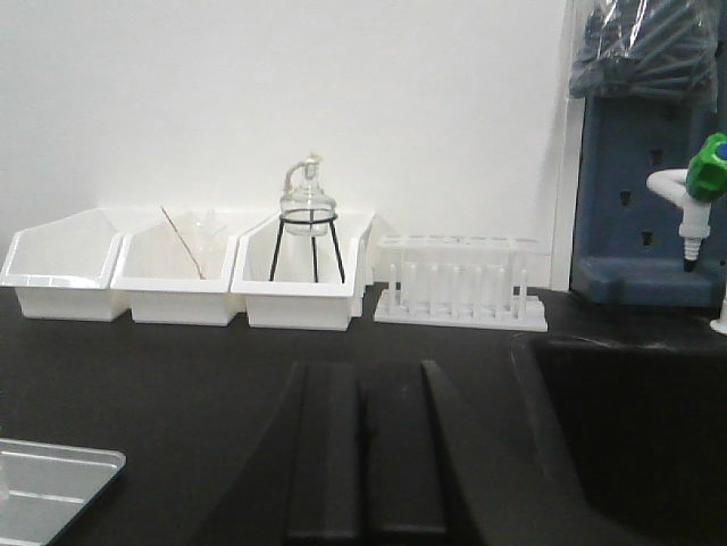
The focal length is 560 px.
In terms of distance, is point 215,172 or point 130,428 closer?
point 130,428

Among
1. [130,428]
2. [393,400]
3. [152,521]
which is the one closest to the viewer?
[393,400]

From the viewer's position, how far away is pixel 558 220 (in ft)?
2.79

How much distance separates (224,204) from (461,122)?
15.92 inches

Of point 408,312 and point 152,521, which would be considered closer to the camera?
point 152,521

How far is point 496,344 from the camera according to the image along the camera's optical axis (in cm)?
68.0

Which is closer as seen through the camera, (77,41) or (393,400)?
(393,400)

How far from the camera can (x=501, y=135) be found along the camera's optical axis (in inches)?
32.98

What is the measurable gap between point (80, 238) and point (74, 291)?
0.17 metres

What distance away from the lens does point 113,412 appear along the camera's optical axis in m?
0.54

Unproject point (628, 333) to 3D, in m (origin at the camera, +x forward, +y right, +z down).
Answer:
(0.699, 0.329, 0.097)

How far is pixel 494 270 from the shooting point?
2.423 ft

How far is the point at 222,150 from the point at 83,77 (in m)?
0.25

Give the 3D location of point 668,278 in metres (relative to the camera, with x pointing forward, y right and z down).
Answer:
(0.760, 0.411, 0.030)

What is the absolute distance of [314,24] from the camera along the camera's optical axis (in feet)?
2.73

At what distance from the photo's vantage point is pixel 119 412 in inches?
21.10

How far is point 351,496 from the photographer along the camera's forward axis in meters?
0.08

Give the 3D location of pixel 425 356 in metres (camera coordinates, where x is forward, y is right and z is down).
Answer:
(0.649, 0.073, 0.117)

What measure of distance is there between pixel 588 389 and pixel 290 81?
0.60m

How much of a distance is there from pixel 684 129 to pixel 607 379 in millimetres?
378

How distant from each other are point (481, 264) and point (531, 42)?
0.33m

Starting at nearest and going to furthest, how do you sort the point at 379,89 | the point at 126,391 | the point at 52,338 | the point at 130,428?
the point at 130,428 < the point at 126,391 < the point at 52,338 < the point at 379,89

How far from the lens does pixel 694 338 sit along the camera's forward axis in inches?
27.00
